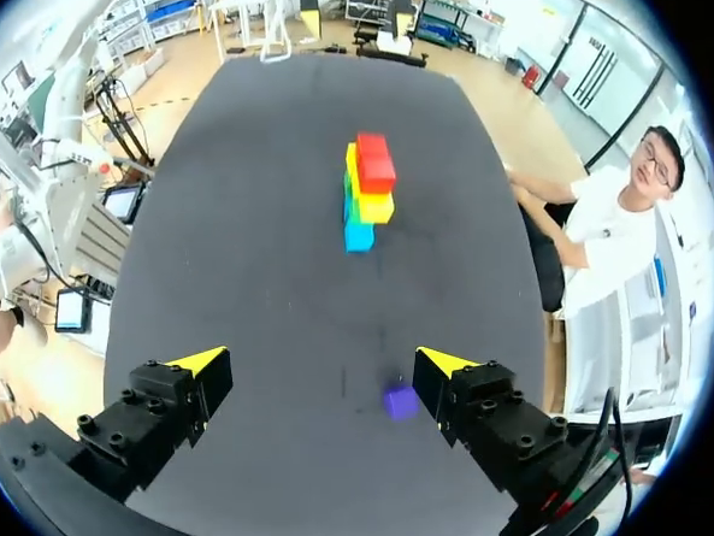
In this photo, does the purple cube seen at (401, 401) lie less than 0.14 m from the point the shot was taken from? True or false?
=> False
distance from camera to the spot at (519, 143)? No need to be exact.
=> Approx. 1.72 m
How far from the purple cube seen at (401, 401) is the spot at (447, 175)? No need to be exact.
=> Approx. 0.36 m
